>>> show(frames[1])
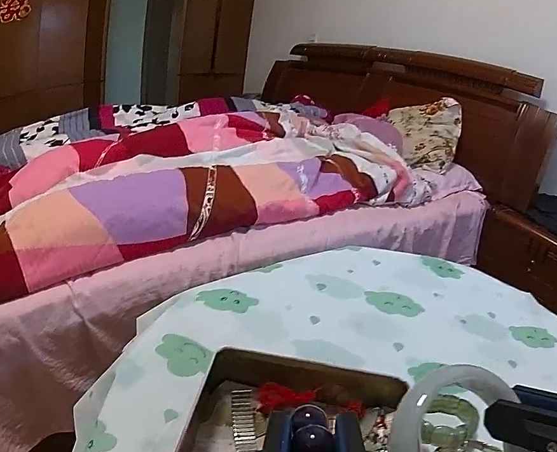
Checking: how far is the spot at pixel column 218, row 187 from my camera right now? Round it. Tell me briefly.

That's 93 cm.

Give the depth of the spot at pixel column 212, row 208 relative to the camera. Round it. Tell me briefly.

I'd say 89 cm.

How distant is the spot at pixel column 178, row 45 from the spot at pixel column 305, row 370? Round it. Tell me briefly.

My estimate is 323 cm.

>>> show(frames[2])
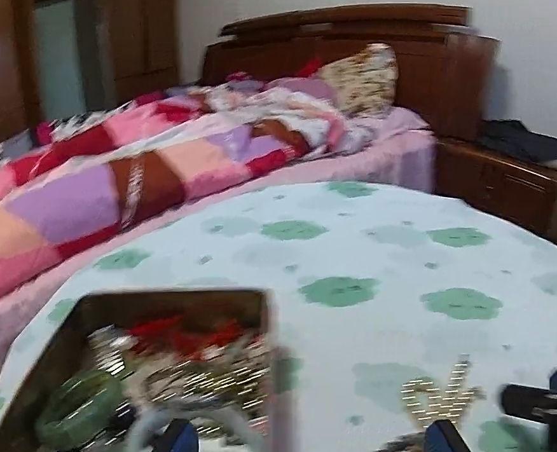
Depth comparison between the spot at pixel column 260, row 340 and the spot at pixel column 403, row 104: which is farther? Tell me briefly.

The spot at pixel column 403, row 104 is farther.

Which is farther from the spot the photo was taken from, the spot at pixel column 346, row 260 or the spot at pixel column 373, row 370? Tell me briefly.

The spot at pixel column 346, row 260, by depth.

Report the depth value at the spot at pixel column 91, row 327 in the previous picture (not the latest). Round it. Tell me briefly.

Somewhere near 67 cm.

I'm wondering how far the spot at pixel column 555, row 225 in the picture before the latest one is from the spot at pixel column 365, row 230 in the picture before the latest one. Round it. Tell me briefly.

Around 85 cm, point to point.

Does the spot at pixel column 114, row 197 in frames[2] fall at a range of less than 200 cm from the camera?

yes

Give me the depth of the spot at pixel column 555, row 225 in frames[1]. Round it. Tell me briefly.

The spot at pixel column 555, row 225 in frames[1] sits about 127 cm away.

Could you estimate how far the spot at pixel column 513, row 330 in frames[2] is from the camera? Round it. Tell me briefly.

Approximately 27 cm.

